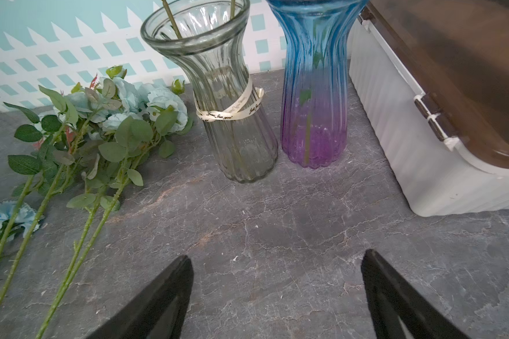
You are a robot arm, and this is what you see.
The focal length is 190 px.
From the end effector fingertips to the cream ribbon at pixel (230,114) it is 167 mm.
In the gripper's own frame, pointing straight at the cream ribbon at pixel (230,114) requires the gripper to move up.
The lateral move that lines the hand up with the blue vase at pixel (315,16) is 32 mm right.
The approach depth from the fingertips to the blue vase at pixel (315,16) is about 126 mm.
